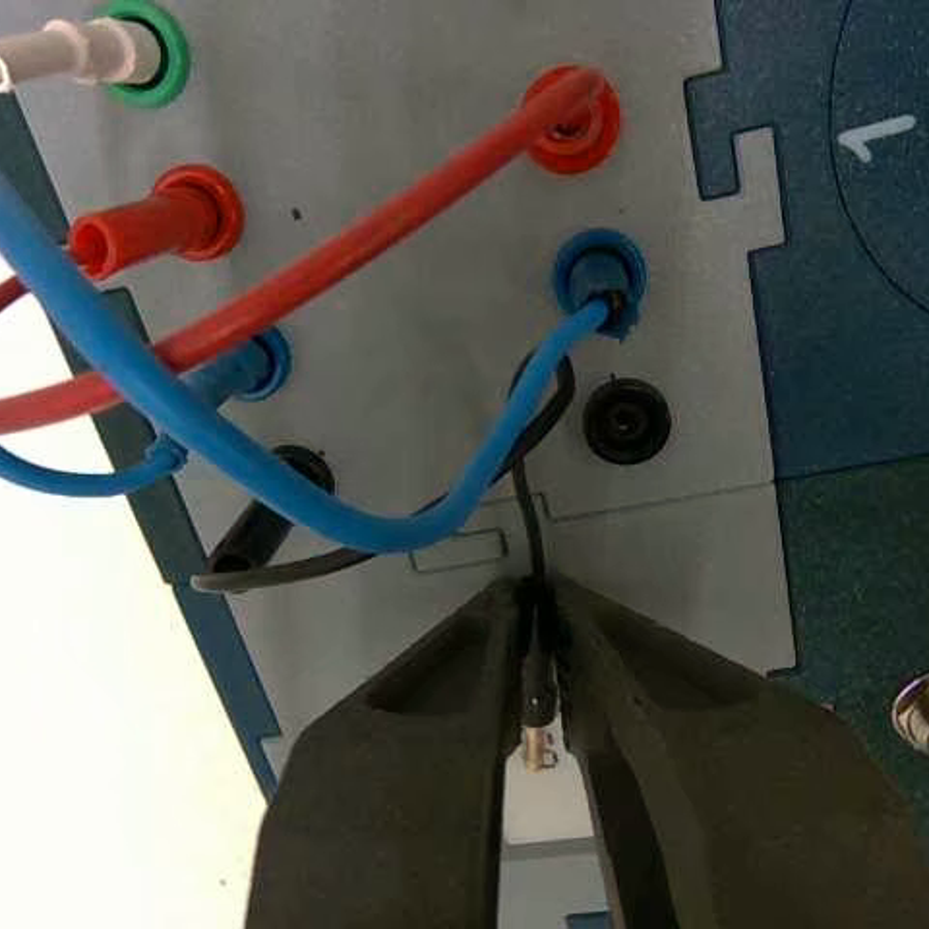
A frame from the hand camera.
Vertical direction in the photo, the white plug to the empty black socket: down.
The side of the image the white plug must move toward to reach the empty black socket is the right.
